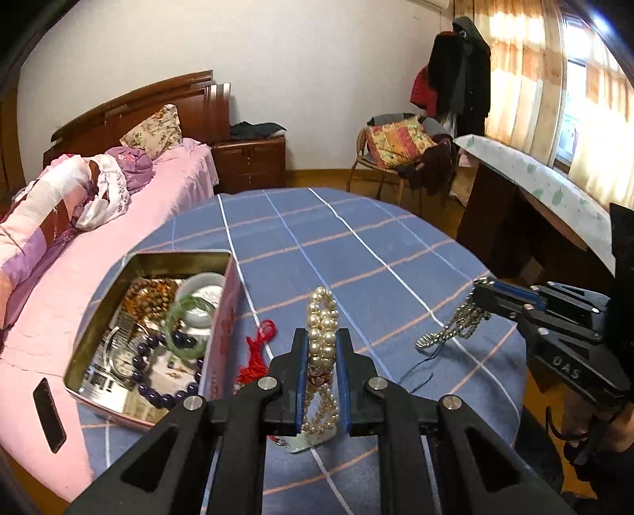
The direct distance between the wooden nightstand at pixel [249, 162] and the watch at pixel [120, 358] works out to 170 cm.
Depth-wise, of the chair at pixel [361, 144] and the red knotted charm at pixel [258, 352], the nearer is the red knotted charm.
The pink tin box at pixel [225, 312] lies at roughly 22 cm from the camera.
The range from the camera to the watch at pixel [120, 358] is 17 cm.
